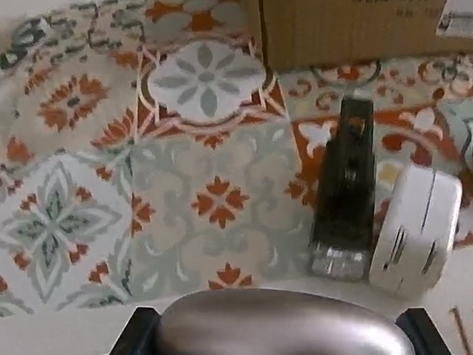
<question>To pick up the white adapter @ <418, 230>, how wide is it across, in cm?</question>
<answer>about 2.8 cm</answer>
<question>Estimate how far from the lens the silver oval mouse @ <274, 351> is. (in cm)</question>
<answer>about 8.6 cm</answer>
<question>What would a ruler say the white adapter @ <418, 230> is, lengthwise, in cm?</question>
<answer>about 5.5 cm</answer>
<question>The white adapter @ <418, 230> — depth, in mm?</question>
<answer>about 170 mm</answer>
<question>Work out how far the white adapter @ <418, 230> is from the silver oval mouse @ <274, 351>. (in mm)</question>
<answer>about 102 mm</answer>
